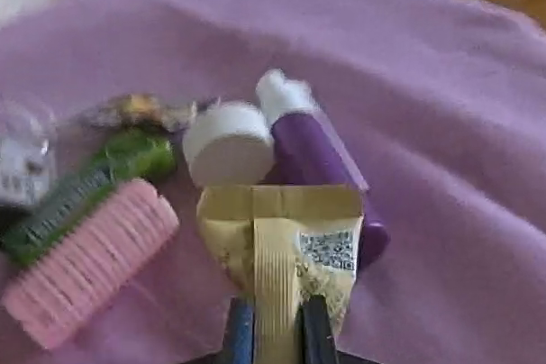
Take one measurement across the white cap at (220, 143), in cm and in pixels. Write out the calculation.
Real size: about 3.8 cm
Endpoints: (182, 146), (272, 141)
Apparent size = sqrt((272 - 182)^2 + (146 - 141)^2) = 90 px
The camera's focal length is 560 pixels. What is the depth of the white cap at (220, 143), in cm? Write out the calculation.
Depth = focal length * real size / apparent size = 560 * 3.8 / 90 = 23.6 cm
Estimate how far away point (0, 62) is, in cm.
35.8
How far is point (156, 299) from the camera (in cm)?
20.8
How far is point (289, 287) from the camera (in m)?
0.133
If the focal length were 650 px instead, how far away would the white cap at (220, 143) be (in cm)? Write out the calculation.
Depth = focal length * real size / apparent size = 650 * 3.8 / 90 = 27.4 cm
